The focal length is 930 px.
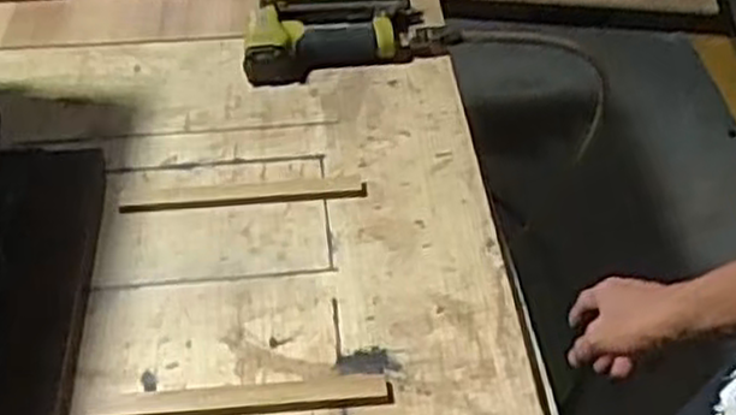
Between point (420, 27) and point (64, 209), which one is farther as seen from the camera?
point (420, 27)

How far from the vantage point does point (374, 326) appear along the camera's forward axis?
0.807 metres

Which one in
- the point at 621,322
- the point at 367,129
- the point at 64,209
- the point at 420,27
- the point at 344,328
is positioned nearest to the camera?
the point at 621,322

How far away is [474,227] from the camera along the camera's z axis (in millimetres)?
889

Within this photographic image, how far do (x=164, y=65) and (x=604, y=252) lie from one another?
1366mm

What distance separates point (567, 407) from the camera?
1693 millimetres

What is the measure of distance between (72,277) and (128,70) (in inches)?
13.51

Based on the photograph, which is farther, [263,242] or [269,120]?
[269,120]

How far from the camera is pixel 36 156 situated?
37.64 inches

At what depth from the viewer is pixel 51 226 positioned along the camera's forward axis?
87.6cm

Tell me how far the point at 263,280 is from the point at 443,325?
16.8 centimetres

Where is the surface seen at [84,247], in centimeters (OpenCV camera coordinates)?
(-26.7, 3.7, 87.1)

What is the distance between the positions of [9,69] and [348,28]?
1.321ft

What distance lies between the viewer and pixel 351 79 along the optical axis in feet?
3.480

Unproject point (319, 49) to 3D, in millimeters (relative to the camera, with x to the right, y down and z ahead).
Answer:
(-57, -183, 1068)

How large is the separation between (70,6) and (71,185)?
0.367 meters

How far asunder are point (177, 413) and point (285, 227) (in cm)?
22.0

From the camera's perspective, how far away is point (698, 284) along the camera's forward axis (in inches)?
26.30

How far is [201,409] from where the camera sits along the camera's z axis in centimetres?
73.6

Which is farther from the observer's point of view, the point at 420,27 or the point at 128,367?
the point at 420,27

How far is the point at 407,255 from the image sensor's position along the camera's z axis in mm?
864

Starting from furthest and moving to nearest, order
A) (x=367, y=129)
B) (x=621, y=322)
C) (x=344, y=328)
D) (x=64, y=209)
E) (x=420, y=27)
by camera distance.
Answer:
(x=420, y=27) > (x=367, y=129) > (x=64, y=209) > (x=344, y=328) > (x=621, y=322)

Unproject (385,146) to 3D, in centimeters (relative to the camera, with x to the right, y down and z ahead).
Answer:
(1.8, -6.5, 97.8)
